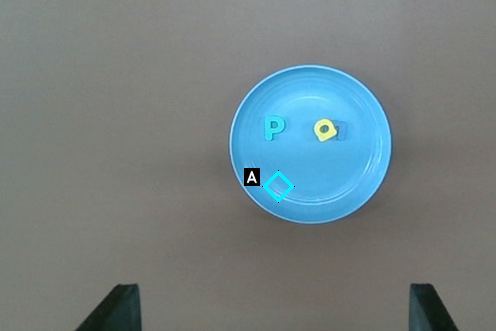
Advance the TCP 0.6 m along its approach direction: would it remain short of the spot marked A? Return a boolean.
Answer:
False
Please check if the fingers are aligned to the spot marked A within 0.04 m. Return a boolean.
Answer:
False
